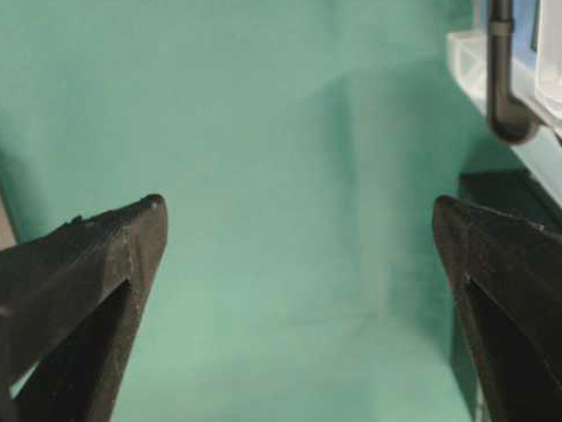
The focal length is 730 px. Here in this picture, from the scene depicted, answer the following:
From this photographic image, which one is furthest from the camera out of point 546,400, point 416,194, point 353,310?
point 353,310

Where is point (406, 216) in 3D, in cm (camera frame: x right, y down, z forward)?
(7.3, 0.3, 42.3)

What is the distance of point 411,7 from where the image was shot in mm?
365

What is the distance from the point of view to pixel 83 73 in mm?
365

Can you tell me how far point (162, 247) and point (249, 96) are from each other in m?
0.22

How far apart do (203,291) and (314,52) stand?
0.514 ft

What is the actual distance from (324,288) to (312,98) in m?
0.12

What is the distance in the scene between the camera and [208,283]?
0.43 m

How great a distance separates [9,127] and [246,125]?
0.397 feet

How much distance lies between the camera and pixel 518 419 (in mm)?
124

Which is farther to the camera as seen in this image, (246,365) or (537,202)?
(246,365)

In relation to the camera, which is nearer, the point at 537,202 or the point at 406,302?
the point at 537,202

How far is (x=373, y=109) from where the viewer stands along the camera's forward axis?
0.39m

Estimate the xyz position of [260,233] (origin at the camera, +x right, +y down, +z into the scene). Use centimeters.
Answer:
(-1.1, 1.3, 41.8)

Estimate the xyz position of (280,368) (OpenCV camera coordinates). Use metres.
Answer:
(0.000, 0.100, 0.468)

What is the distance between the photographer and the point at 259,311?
444 mm

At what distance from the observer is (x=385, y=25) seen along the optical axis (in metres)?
0.37

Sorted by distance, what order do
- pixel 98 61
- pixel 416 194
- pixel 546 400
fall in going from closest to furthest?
1. pixel 546 400
2. pixel 98 61
3. pixel 416 194

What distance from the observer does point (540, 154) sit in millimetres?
284

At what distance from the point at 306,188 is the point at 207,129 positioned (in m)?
0.07

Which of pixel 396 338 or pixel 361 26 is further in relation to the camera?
pixel 396 338

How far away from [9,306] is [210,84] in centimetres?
28.6

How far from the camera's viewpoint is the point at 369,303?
45.0 cm
